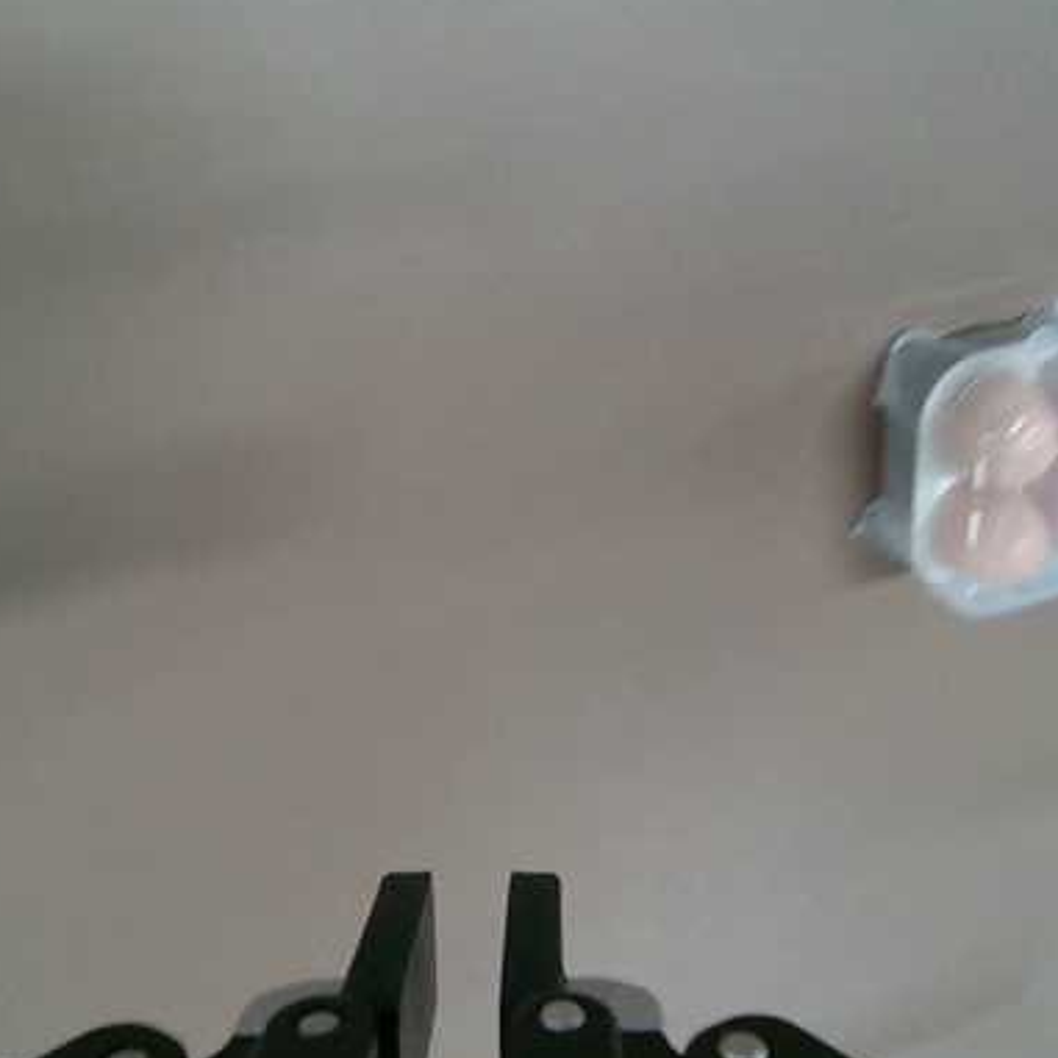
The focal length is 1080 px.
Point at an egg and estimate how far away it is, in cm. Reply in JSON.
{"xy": [987, 531], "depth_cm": 40.6}
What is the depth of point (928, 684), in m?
0.507
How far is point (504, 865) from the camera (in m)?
0.464
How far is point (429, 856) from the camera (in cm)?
44.7
